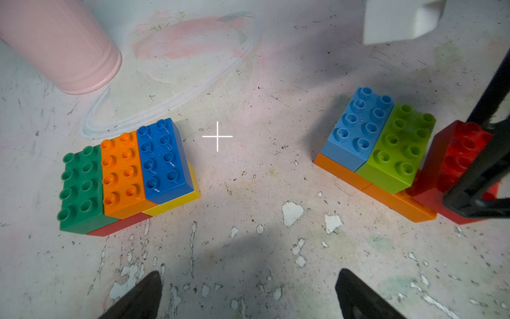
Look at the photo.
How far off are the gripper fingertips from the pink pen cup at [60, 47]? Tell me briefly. About 28 cm.
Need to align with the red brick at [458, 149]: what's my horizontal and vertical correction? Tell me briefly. Correction is 14 cm right and 4 cm up.
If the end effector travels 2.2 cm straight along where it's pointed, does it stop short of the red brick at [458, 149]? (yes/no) Yes
